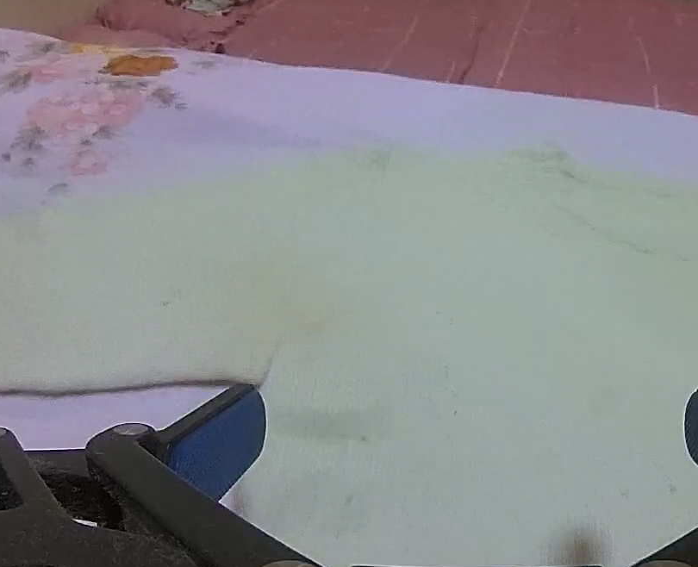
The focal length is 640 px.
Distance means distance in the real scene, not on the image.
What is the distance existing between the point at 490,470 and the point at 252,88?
0.997 feet

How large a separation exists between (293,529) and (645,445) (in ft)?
0.386

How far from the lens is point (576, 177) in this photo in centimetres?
32.7

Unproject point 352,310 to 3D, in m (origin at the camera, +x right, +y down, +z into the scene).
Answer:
(0.001, 0.011, 0.255)

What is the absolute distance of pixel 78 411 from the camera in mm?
224

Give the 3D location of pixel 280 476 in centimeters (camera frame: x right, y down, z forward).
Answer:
(-2.3, 6.1, 19.9)

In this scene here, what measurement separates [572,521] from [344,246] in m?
0.155

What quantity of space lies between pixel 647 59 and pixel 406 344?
124.8 cm

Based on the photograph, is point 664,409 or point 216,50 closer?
point 664,409

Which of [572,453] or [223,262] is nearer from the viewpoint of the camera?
[572,453]

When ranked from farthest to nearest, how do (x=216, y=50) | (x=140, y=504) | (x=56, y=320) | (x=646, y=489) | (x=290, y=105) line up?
(x=216, y=50) > (x=290, y=105) > (x=56, y=320) > (x=646, y=489) > (x=140, y=504)

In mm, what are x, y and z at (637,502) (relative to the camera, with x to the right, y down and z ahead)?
(87, 71, 182)

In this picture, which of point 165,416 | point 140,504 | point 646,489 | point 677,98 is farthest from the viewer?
point 677,98

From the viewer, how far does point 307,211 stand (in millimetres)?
308

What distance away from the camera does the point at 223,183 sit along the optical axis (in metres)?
0.329

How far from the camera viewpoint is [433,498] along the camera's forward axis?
0.190 meters

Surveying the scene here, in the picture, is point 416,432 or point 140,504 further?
point 416,432

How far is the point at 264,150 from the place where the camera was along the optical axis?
0.353 m

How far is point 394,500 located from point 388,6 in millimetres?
1667

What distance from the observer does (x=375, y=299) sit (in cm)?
26.0

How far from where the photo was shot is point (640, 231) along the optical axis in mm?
288

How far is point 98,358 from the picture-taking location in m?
0.240

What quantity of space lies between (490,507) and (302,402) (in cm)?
7.3
